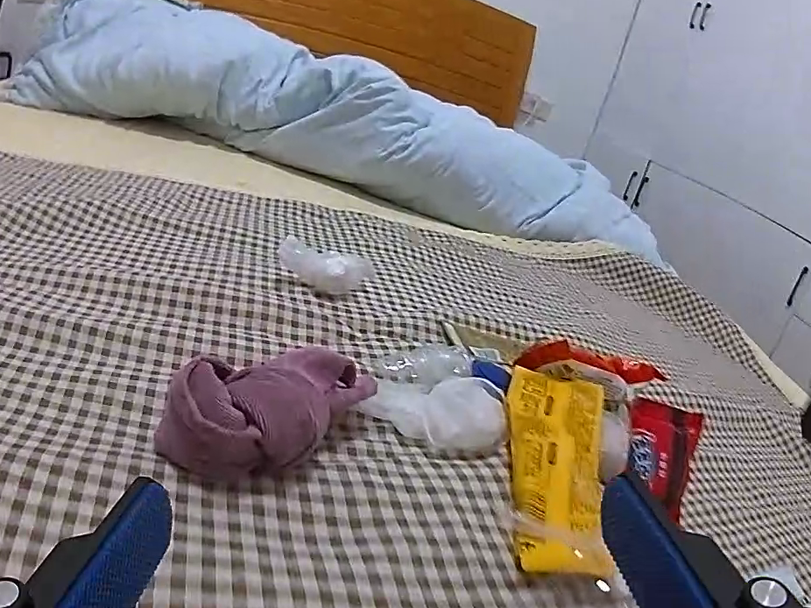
Find the true width of the purple cloth. Give it in cm. Roughly is fine.
6
How far does the purple cloth lie from the point of view of this shot? Give it in cm. Roughly is fine.
26
